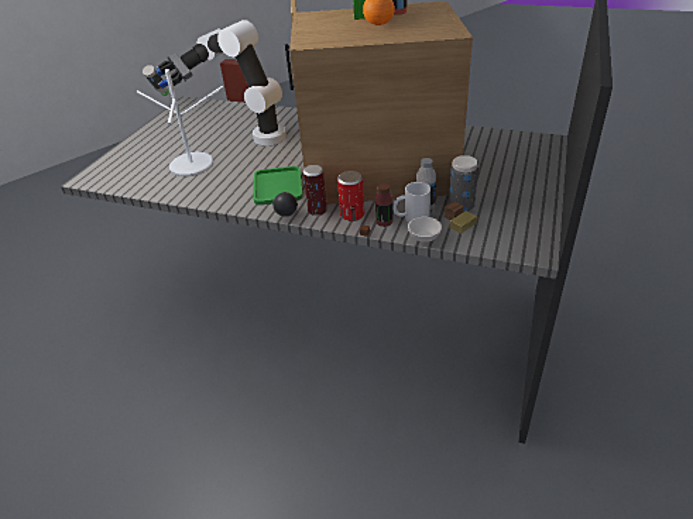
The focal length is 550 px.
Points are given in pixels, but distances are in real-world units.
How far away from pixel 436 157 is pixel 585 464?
1009 millimetres

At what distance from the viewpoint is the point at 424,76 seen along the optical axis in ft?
4.30

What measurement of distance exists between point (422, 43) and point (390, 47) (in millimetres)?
76

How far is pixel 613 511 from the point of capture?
1549mm

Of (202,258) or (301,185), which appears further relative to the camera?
(202,258)

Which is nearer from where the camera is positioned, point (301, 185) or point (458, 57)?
point (458, 57)

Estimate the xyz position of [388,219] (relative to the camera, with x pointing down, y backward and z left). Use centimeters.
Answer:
(-10.7, -143.1, -11.0)

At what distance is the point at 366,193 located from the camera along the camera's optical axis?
4.994 feet

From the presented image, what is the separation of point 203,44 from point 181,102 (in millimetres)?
271

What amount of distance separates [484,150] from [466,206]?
352 millimetres

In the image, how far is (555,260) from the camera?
4.282ft

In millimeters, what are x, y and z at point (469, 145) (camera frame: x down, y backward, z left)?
(-365, -1744, -392)

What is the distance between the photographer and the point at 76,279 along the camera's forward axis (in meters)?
2.43

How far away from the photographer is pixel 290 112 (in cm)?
200.9

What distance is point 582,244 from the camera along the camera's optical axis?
95.00 inches

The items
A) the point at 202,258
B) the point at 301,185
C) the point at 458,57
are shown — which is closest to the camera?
the point at 458,57

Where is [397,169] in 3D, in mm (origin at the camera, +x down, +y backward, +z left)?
(-244, -1477, -137)

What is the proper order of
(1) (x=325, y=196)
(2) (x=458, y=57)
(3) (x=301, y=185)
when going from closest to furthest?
1. (2) (x=458, y=57)
2. (1) (x=325, y=196)
3. (3) (x=301, y=185)

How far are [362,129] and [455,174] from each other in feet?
0.87

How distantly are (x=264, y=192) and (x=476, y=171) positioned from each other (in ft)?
1.98

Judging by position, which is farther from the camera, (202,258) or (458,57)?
(202,258)

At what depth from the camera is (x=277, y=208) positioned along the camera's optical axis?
4.808 feet

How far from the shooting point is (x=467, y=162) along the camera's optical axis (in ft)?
4.59
